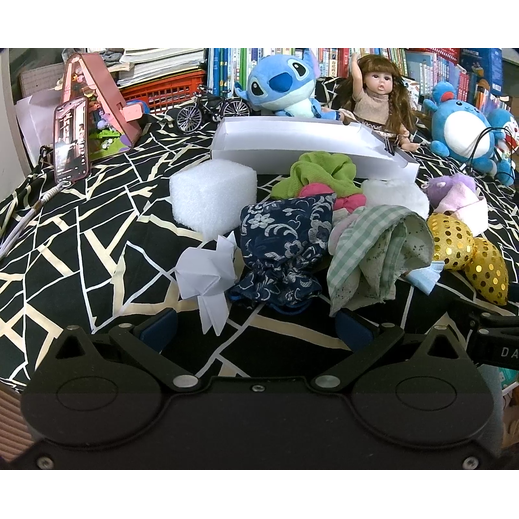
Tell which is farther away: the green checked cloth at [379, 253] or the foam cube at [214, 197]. the foam cube
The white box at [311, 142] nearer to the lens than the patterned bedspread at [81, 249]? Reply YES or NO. NO
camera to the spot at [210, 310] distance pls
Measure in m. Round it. 0.14 m
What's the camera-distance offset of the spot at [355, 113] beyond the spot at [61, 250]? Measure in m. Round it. 0.30 m
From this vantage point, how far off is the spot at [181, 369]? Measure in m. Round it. 0.06 m
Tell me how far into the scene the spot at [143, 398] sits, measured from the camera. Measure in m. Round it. 0.05 m
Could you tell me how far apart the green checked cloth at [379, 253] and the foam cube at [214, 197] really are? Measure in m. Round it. 0.13 m
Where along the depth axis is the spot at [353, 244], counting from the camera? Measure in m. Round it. 0.11 m
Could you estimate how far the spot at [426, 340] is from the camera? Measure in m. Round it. 0.07 m
